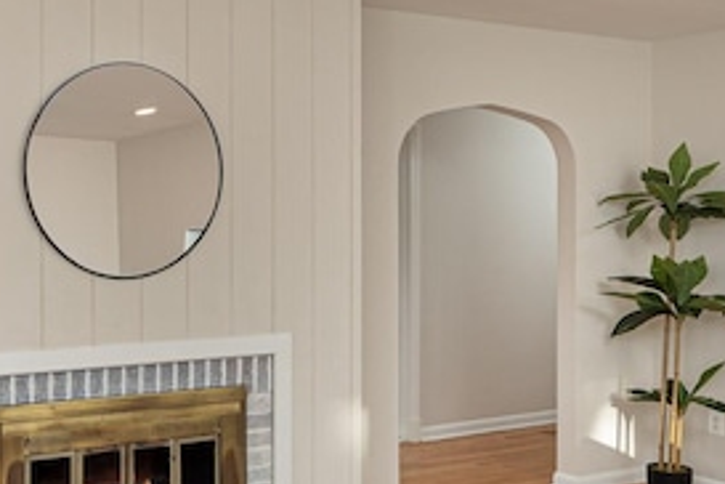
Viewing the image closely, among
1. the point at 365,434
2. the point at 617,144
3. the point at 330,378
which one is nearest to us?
the point at 330,378

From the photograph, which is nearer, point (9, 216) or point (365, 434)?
point (9, 216)

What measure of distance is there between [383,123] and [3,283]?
2122 millimetres

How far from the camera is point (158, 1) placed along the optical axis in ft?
11.8

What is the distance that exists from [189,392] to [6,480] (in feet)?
2.35

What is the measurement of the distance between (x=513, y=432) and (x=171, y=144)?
14.5ft

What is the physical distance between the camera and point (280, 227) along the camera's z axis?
12.9 ft

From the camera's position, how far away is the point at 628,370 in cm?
585

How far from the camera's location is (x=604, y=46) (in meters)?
5.69

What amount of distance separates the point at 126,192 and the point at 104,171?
113 mm

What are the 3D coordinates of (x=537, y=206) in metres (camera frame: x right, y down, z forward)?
(1.23, -0.26, 7.63)

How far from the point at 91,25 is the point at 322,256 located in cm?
126

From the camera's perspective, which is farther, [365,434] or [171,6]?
[365,434]

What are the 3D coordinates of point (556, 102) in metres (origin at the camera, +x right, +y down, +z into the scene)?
(0.98, -0.72, 5.50)

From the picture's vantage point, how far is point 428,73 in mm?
5002

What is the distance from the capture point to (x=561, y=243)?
5.71m

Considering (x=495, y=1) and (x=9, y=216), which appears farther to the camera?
(x=495, y=1)

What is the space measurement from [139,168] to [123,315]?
52cm

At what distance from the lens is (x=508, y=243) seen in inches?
293

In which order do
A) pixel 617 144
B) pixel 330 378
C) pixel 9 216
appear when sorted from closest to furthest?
pixel 9 216, pixel 330 378, pixel 617 144

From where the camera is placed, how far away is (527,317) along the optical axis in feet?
24.8

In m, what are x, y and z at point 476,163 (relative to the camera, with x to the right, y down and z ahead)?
(0.77, -0.54, 7.26)

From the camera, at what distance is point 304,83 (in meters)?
3.98
